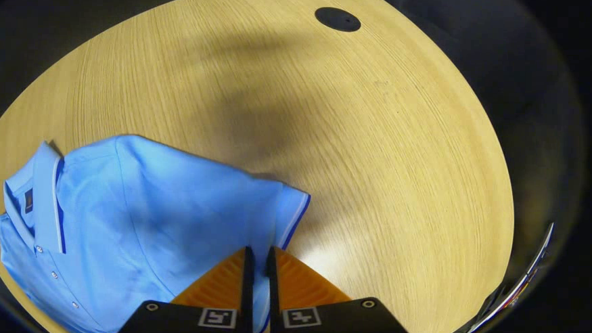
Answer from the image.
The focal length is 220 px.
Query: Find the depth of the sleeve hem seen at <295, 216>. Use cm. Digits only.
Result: 14.1
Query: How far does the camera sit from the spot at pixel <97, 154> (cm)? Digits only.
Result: 11.4
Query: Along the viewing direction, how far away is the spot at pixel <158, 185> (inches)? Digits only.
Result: 5.1
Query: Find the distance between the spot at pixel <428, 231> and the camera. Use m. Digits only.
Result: 0.160
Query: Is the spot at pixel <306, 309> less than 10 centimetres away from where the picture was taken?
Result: yes
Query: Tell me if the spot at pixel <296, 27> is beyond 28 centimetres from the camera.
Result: no
